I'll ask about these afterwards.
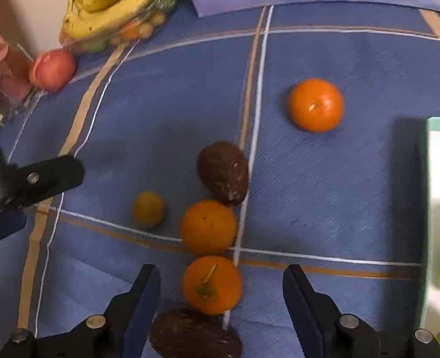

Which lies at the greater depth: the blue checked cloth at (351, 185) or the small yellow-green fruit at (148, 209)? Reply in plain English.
The small yellow-green fruit, by depth.
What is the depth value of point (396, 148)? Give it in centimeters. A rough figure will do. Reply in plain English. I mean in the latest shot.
Close to 16 centimeters.
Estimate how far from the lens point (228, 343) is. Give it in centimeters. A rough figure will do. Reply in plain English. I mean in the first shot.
It's 13 centimeters away.
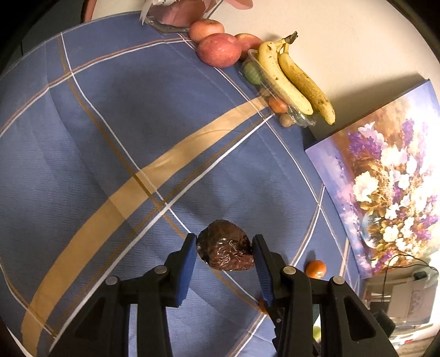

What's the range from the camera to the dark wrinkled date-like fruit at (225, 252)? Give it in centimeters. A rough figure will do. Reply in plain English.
Depth: 11 centimeters.
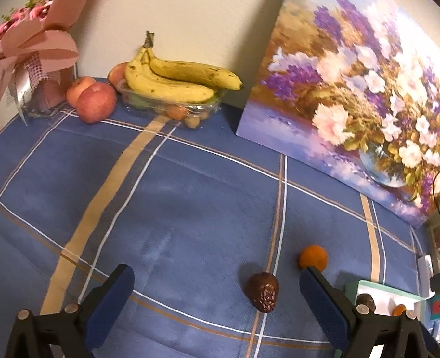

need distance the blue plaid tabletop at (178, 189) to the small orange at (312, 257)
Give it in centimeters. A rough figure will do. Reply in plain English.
Looks like 19 centimeters.
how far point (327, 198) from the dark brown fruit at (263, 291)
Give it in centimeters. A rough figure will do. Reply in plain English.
About 21 centimeters.
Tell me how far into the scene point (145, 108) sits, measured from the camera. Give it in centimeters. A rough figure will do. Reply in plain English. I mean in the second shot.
I'd estimate 16 centimeters.
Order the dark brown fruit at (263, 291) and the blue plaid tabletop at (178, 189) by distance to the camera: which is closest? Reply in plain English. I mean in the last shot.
The dark brown fruit is nearer.
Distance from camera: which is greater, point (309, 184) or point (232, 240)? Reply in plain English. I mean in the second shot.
Point (309, 184) is deeper.
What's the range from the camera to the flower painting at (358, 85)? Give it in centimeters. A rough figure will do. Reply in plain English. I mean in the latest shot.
24 centimeters.
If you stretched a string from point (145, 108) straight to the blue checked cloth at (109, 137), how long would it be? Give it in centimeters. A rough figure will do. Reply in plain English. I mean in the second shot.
Roughly 6 centimeters in a straight line.
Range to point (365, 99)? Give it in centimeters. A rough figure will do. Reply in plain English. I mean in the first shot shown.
Roughly 18 centimeters from the viewpoint.
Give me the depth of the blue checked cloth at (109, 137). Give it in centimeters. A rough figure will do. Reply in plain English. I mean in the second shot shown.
Maybe 14 centimeters.
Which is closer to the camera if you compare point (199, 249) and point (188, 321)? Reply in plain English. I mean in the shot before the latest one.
Point (199, 249) is closer.
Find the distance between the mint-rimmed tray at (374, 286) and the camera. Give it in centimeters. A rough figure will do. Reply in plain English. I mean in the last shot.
Looks like 20 centimeters.
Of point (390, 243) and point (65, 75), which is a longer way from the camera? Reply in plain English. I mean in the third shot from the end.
Point (65, 75) lies farther out.
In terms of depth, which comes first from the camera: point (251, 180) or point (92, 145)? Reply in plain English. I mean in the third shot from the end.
Point (251, 180), it seems.
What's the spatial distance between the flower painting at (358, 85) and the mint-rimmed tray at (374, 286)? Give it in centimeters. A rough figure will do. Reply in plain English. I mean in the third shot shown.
Somewhere around 31 centimeters.
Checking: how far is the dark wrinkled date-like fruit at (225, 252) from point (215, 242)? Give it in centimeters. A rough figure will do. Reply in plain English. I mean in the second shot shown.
Best guess: 1 centimeter.
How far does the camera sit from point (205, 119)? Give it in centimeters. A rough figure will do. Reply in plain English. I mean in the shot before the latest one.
The camera is 20 centimeters from point (205, 119).
